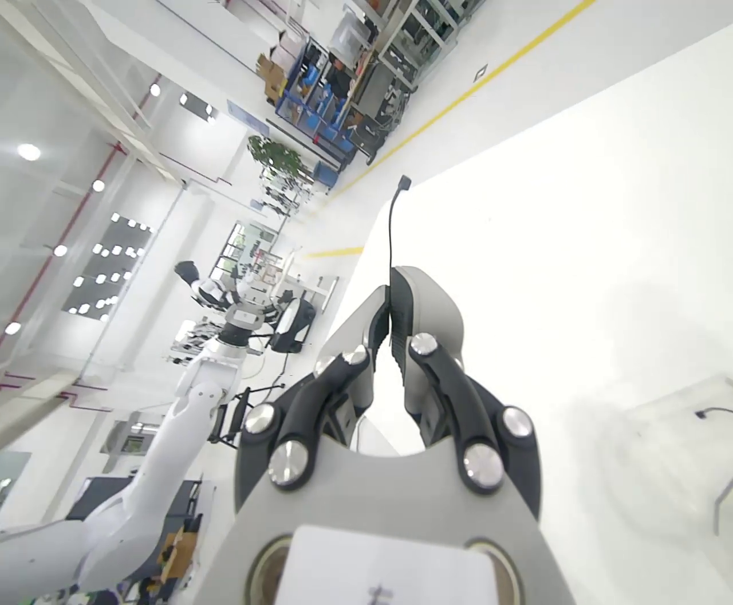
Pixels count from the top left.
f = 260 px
Input: How far does the surface at <193, 206> lie from the point of view of this shot?
Output: 6.2 m
Input: From where this photo was taken, how far away is the surface at <307, 310>?
Output: 3.2 m
Input: Would the surface at <118, 34> be more than 1.5 m from the camera in this shot?
Output: yes
Input: Looking at this photo, what's the depth of the surface at <467, 243>?
Output: 0.5 m
Input: What's the camera's distance to the surface at <205, 529>?
Output: 3.0 m
